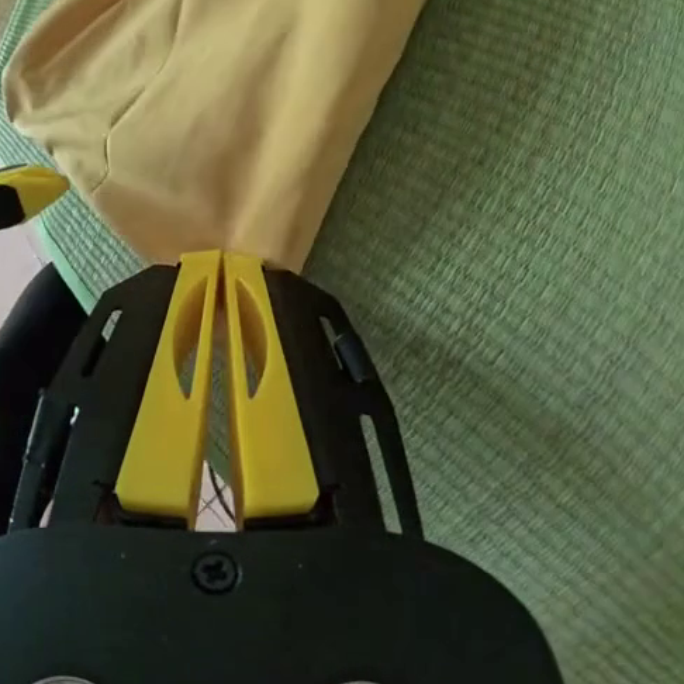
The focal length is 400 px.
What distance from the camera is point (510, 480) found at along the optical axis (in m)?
0.19

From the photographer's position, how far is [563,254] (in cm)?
16.5

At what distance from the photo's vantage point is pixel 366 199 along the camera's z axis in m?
0.20

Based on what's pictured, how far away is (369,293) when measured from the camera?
20.5 centimetres

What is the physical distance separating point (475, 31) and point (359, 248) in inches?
5.06

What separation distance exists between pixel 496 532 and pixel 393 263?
15.0 cm

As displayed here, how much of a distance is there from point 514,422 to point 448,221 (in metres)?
0.10

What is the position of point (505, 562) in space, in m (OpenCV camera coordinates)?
(0.095, 0.118, 0.197)

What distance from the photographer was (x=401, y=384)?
206 mm

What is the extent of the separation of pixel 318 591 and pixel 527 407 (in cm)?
16.0

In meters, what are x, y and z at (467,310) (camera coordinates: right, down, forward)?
(0.061, -0.013, 0.189)

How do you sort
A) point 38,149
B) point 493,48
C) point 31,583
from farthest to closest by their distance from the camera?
point 38,149 > point 493,48 > point 31,583

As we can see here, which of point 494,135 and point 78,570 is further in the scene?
point 494,135

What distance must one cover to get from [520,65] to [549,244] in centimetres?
8.5

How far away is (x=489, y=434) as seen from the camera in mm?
193

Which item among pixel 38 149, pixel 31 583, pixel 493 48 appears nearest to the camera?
pixel 31 583

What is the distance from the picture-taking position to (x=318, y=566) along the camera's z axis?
0.06 metres

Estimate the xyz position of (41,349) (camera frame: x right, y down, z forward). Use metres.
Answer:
(-0.318, 0.020, 0.343)

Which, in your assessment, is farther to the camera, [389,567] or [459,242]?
[459,242]

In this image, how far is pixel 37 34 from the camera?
0.715 ft

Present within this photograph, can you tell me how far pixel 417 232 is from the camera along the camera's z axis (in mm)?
191

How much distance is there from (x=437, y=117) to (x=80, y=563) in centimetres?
20.9

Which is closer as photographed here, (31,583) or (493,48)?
(31,583)
